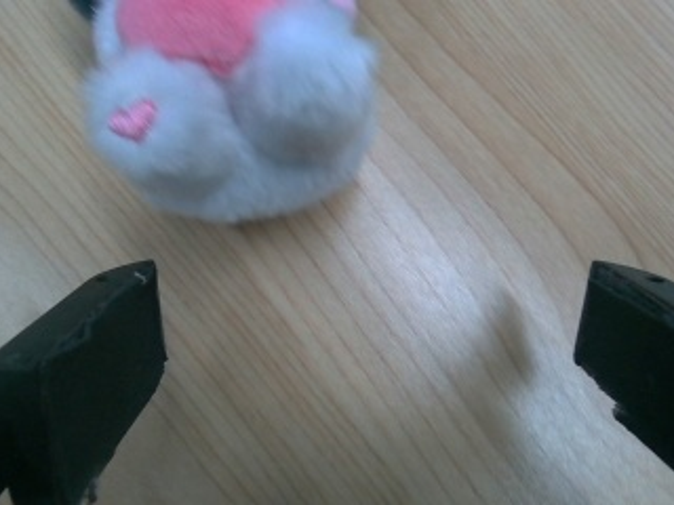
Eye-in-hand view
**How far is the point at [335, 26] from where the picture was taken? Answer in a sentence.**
The camera sees the point at [335, 26] at a depth of 2.9 inches.

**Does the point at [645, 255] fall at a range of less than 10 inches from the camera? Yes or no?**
yes

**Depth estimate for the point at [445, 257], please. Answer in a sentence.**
The estimated depth of the point at [445, 257] from the camera is 4.7 inches.

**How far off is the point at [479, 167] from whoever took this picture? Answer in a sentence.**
Looking through the camera, the point at [479, 167] is about 4.9 inches away.

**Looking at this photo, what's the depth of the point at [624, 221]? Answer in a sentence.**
The range from the camera to the point at [624, 221] is 4.8 inches.

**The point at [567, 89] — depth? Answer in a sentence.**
The distance between the camera and the point at [567, 89] comes out to 5.2 inches.

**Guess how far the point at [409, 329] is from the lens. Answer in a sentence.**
The point at [409, 329] appears at a camera distance of 4.5 inches.

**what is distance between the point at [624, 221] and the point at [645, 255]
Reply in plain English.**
Straight-line distance, the point at [624, 221] to the point at [645, 255]: 0.4 inches.

